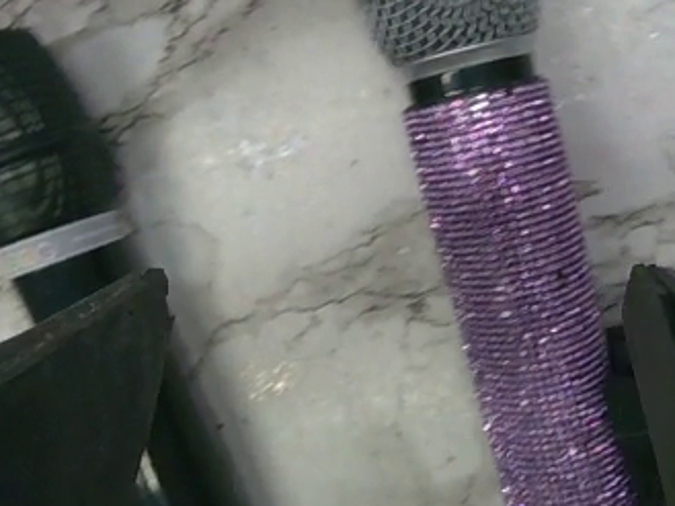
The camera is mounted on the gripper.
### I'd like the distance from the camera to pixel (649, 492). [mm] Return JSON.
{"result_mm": 208}

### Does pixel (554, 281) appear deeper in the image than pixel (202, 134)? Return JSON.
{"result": false}

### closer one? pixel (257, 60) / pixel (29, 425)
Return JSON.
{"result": "pixel (29, 425)"}

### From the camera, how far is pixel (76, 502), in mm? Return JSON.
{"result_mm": 119}

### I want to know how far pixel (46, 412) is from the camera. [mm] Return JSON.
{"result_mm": 109}

